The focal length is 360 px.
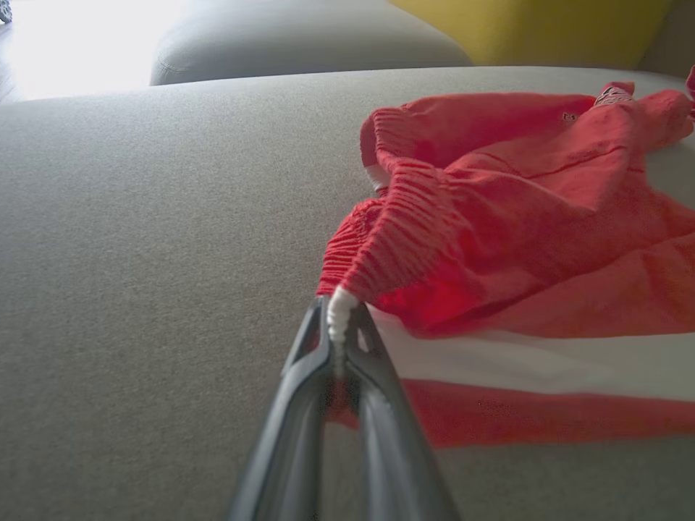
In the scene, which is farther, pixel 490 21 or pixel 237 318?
pixel 490 21

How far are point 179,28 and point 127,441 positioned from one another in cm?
69.1

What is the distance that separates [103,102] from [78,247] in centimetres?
20.0

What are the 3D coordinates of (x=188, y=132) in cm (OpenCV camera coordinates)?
(-12.1, -9.8, 26.1)

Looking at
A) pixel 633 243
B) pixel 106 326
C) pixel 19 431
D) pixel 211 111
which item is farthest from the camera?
pixel 211 111

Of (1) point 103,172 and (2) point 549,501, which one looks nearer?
(2) point 549,501

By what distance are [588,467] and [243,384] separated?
0.464ft

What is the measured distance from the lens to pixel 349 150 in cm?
25.0

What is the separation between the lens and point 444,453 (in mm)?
135

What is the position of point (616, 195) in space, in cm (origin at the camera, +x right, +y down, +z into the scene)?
(15.5, -3.8, 20.3)

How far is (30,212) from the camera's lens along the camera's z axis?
0.195 metres

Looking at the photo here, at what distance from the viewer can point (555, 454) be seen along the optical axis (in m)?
0.143

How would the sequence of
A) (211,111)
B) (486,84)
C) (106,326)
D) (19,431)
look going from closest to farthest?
(19,431)
(106,326)
(211,111)
(486,84)

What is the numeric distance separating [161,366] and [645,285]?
0.229 metres

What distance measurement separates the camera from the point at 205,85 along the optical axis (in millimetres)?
331

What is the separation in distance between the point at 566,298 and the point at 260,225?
0.513ft

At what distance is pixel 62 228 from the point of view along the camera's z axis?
0.613 feet

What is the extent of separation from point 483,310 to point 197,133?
0.766 ft

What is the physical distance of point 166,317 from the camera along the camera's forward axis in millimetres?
154

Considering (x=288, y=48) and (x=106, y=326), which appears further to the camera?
(x=288, y=48)

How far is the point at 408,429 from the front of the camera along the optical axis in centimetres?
6.3

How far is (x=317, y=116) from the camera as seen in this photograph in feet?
0.939

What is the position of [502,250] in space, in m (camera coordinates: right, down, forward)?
(0.072, -0.005, 0.166)
